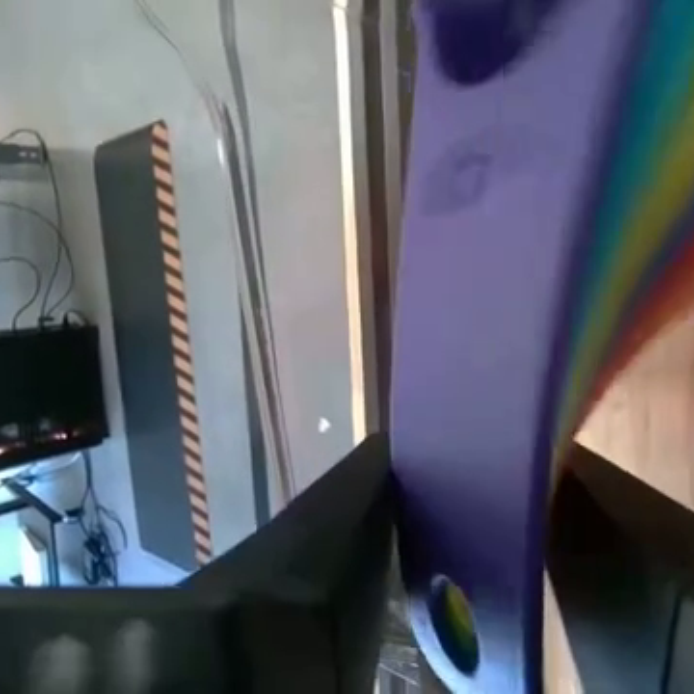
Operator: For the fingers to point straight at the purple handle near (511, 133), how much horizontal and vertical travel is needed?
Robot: 0.0 centimetres to the right, then 5.5 centimetres up
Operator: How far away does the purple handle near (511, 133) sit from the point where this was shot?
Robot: ~6.6 centimetres
